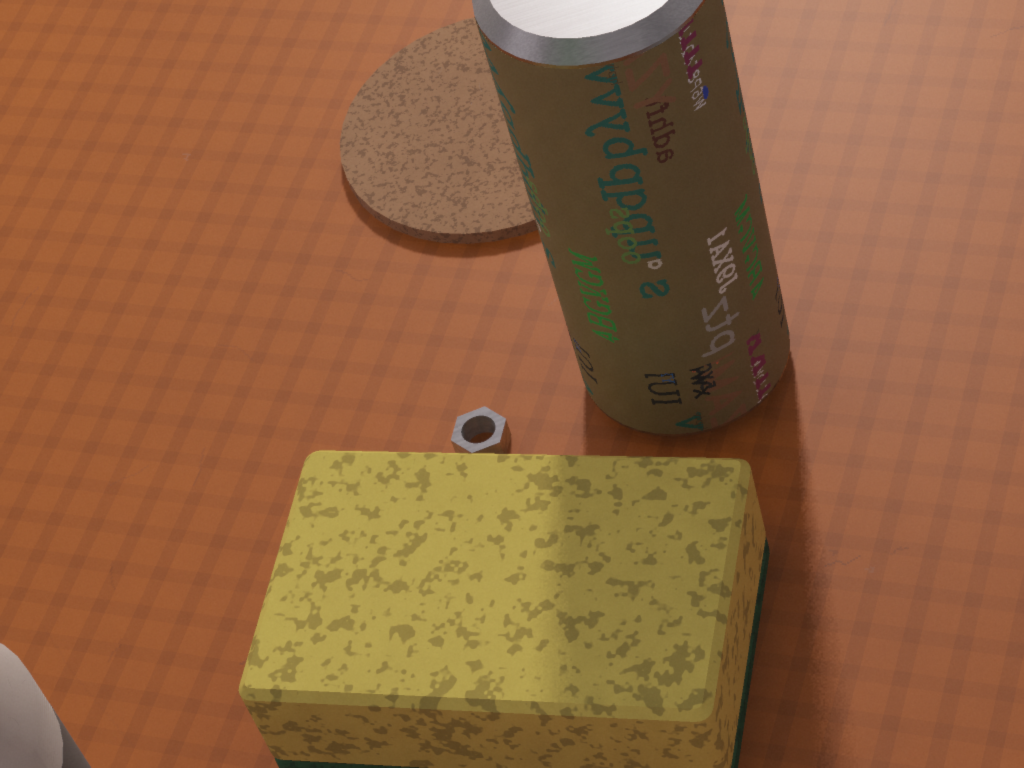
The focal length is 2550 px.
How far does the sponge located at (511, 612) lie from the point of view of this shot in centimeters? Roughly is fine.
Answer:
Maybe 56 centimeters.
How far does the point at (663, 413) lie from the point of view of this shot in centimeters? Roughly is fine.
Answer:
Maybe 62 centimeters.
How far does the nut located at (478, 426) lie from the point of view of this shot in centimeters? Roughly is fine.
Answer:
Maybe 64 centimeters.
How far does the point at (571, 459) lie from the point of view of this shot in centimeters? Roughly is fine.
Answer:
Maybe 59 centimeters.
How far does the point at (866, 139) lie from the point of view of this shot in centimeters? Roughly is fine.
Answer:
Maybe 68 centimeters.
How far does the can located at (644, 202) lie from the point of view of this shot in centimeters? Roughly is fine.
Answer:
Maybe 56 centimeters.
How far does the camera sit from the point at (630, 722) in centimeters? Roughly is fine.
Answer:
Close to 54 centimeters.
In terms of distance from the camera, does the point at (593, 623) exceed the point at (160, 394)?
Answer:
no
